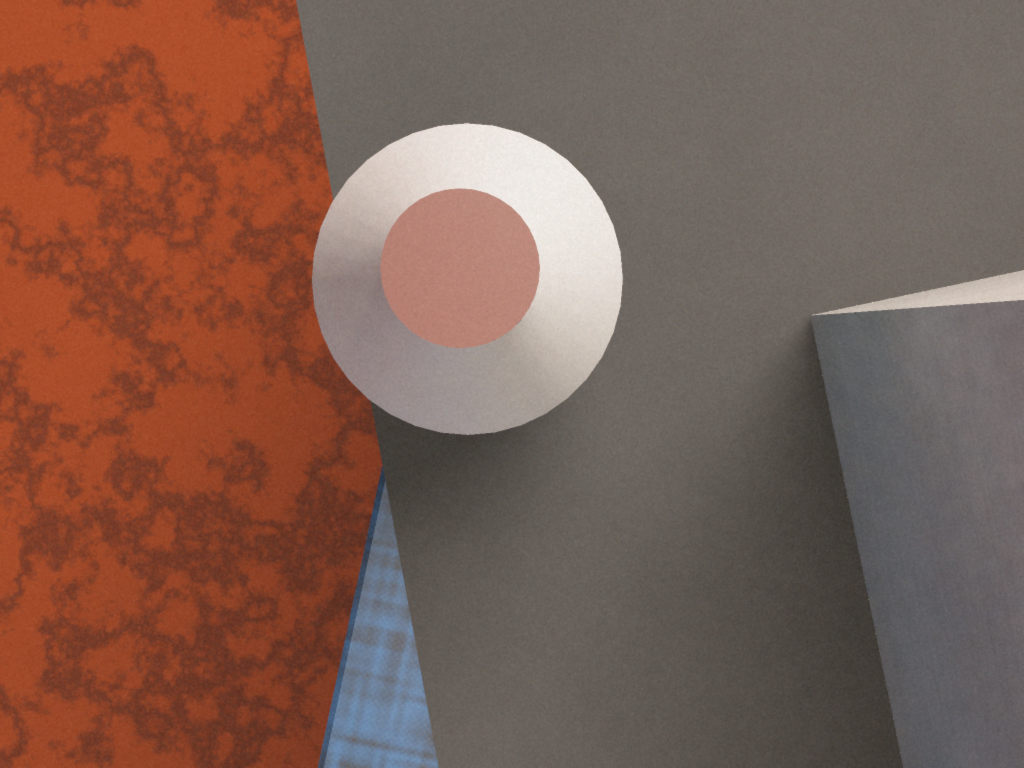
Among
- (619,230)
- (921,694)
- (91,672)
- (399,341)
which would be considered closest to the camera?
(399,341)

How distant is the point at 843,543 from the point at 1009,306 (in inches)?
7.94

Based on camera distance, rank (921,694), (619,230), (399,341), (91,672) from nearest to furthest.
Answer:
1. (399,341)
2. (921,694)
3. (619,230)
4. (91,672)

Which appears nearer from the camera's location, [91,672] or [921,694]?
[921,694]

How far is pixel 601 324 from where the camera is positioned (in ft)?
1.130

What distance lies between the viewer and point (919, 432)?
1.241 ft

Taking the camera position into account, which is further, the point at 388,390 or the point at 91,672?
the point at 91,672

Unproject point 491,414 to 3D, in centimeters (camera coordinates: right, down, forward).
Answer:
(-0.5, 0.7, 34.3)

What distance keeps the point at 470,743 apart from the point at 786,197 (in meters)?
0.195

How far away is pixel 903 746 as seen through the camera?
0.478 metres

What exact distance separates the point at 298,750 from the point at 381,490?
0.797 m

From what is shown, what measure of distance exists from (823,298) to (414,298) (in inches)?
8.68

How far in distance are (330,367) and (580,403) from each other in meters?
0.755

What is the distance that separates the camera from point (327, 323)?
0.346 m

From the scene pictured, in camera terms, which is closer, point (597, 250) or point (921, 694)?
point (597, 250)

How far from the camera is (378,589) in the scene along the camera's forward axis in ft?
1.588

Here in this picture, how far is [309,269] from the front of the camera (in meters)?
1.216

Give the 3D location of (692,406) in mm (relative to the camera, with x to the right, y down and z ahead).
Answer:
(56, 7, 482)

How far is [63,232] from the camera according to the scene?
3.984 feet

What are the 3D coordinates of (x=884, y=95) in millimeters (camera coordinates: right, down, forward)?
(115, -89, 479)

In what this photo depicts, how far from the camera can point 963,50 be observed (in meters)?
0.479

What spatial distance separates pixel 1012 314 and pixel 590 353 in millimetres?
94

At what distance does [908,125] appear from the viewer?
47.9 centimetres
